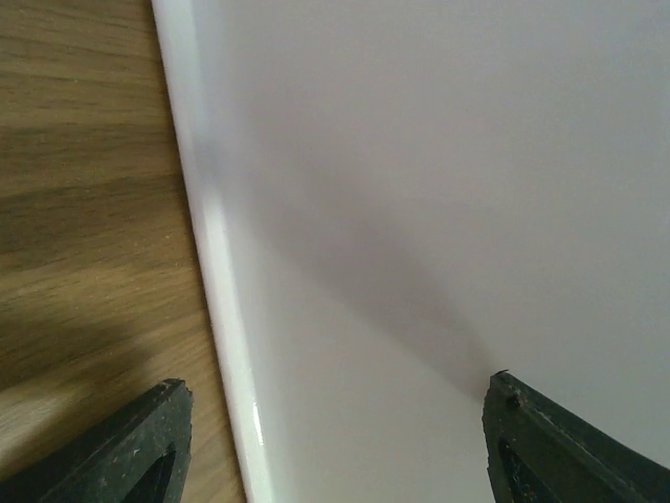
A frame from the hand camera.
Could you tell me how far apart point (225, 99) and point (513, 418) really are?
10.1 centimeters
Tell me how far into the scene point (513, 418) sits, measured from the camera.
8.0 centimeters
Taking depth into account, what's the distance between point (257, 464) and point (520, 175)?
11.4 centimeters
